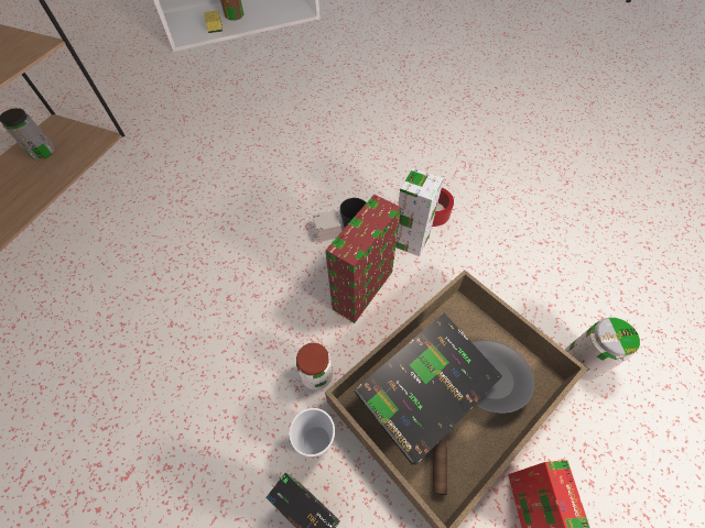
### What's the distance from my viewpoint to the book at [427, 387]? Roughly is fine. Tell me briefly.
I'd estimate 0.73 metres.

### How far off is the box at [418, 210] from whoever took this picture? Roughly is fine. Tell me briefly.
Maybe 0.87 metres.

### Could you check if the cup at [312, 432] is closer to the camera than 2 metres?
yes

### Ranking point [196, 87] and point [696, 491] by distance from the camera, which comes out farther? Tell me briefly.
Point [196, 87], it's more distant.

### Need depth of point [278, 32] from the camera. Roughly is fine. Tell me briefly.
Close to 1.58 metres.

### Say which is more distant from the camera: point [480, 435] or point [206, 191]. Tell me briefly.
That would be point [206, 191].

